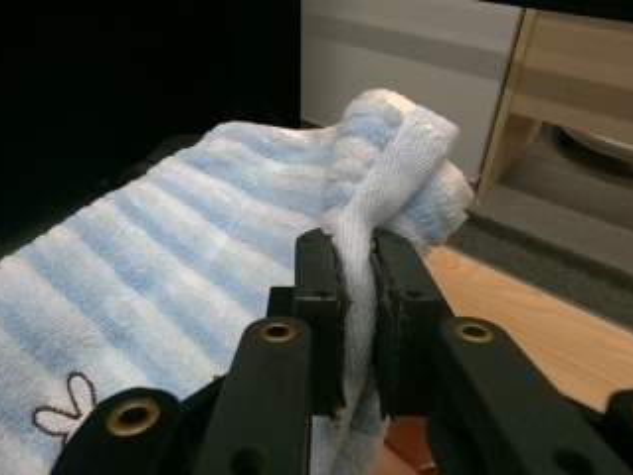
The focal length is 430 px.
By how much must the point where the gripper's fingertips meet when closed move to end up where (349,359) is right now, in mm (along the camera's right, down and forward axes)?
(-1, 19, -23)

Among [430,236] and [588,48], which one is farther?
[588,48]

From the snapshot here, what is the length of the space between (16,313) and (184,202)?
71 mm

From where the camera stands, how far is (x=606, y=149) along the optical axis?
4.935 ft

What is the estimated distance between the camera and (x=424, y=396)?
79 mm

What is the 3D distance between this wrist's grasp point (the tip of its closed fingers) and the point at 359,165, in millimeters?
29

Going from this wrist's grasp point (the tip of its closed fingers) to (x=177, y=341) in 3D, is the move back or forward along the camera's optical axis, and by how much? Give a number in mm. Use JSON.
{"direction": "forward", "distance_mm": 22}

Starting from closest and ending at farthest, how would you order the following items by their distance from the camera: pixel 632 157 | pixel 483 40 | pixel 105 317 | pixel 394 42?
pixel 105 317 → pixel 483 40 → pixel 394 42 → pixel 632 157

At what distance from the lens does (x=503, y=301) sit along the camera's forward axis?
379 millimetres

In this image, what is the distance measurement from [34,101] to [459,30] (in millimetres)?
1204

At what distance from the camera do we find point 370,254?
10.4cm

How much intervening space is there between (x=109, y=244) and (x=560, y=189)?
5.307ft

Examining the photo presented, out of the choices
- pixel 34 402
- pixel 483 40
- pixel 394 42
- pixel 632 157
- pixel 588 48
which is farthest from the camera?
pixel 632 157

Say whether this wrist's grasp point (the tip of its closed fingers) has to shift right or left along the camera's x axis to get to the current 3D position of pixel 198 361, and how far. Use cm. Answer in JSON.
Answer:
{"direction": "left", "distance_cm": 4.2}

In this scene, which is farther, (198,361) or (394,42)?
(394,42)

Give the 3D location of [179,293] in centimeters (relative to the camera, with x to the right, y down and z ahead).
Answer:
(-4.9, 2.0, 15.2)

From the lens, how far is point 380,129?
0.403ft

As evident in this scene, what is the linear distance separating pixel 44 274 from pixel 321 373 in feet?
0.37

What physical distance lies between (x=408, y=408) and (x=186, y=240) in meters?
0.12

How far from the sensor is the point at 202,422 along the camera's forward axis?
0.203ft

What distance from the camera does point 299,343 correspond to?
0.07 metres

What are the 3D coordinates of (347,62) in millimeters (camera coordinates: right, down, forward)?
(103, -588, 1441)

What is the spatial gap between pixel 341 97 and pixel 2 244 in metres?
1.20

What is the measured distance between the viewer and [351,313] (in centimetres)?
9.1

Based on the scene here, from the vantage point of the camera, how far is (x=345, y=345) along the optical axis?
0.09 meters

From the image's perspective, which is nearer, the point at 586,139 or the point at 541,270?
the point at 541,270

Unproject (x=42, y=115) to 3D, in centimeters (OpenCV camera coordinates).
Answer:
(-79.5, -35.3, 123.0)
